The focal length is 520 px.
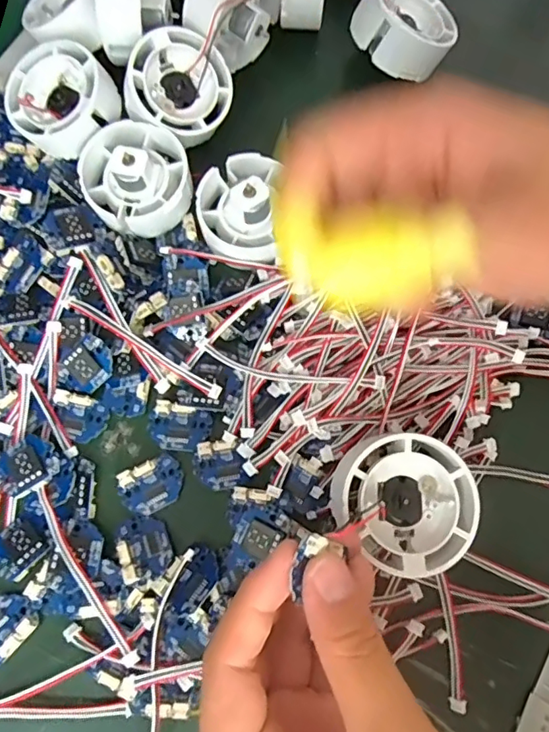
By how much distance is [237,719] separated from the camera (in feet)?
0.491

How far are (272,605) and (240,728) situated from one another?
3.3cm

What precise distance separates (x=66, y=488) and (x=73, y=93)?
7.91 inches

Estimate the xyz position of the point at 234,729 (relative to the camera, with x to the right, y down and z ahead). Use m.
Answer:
(-0.011, 0.100, 0.148)

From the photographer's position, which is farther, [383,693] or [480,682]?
[480,682]

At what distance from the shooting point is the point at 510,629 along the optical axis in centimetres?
22.7

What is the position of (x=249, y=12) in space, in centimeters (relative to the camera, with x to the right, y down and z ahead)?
(-1.3, -18.5, 26.9)

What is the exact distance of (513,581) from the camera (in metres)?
0.228

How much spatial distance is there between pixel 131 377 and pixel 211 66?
0.553ft

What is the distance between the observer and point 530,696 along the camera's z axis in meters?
0.220

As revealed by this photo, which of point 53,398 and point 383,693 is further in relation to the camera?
point 53,398

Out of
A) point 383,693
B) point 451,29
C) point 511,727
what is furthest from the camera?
point 451,29

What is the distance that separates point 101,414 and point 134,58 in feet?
0.577

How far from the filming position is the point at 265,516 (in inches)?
9.16

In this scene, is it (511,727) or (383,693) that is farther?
(511,727)

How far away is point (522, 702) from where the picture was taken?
0.718ft

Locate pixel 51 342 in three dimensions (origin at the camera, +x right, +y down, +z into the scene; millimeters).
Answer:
(-108, -11, 251)

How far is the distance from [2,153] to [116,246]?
0.301 feet

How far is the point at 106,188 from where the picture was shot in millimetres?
262

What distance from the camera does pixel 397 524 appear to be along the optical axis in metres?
0.214

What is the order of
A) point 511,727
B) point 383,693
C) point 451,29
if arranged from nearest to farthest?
point 383,693, point 511,727, point 451,29

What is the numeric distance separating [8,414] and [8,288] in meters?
0.066

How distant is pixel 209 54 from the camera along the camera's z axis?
0.884ft
